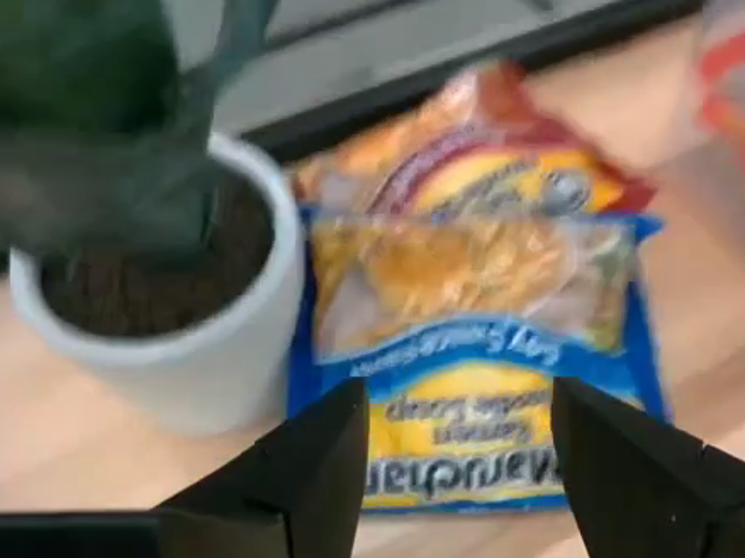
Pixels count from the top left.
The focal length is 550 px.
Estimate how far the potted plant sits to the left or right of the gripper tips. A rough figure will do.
Left by 8 centimetres.
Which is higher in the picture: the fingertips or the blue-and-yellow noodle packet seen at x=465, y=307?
The blue-and-yellow noodle packet seen at x=465, y=307.
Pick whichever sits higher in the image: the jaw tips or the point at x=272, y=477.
The jaw tips.
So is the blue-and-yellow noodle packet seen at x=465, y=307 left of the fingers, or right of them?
Right.
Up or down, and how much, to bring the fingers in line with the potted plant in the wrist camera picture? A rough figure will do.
Up by 5 centimetres.
